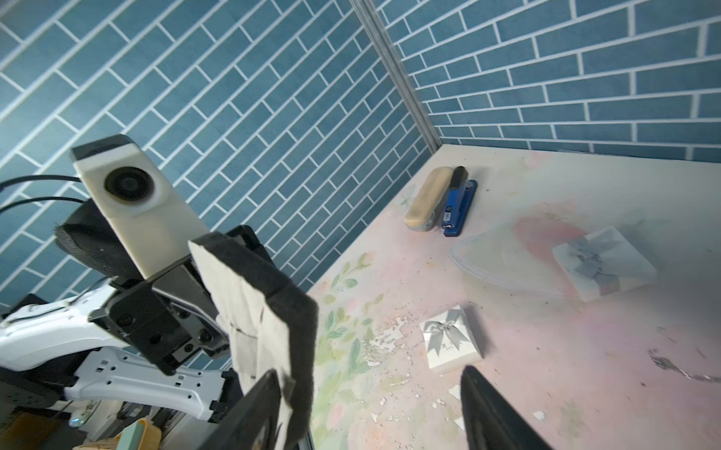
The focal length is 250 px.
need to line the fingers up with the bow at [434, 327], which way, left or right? Right
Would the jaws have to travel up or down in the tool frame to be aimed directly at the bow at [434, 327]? Down
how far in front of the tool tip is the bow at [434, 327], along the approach 234 mm
